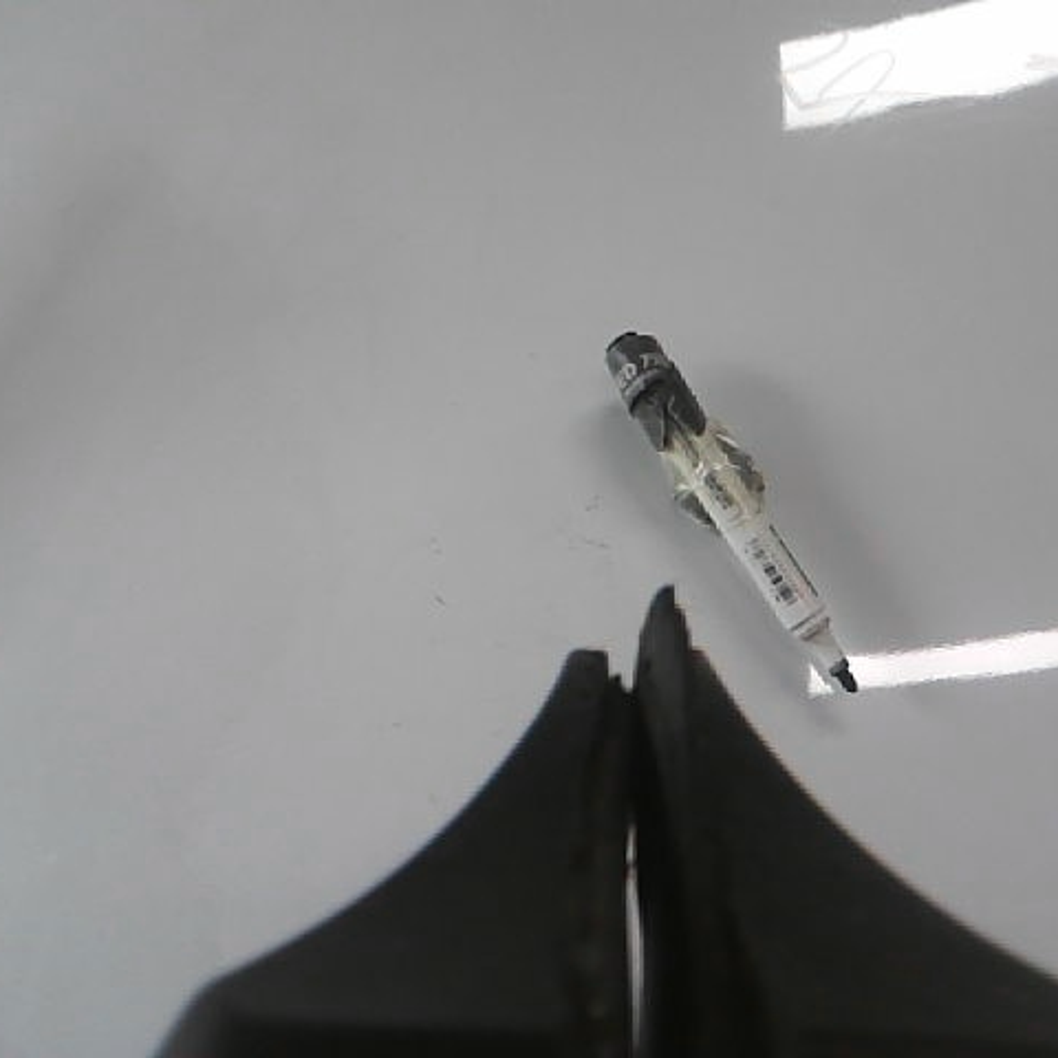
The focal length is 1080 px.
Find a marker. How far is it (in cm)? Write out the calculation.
Pixel: (719, 486)
Endpoints: (608, 348), (830, 622)
Apparent size = sqrt((830 - 608)^2 + (622 - 348)^2) = 353 px
Physical size ≈ 11.7 cm
Distance from the camera = focal length * physical size / apparent size = 1080 * 11.7 / 353 = 35.8 cm
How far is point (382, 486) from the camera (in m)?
0.39
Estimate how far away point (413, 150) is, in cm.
42.4
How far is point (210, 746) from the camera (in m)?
0.37
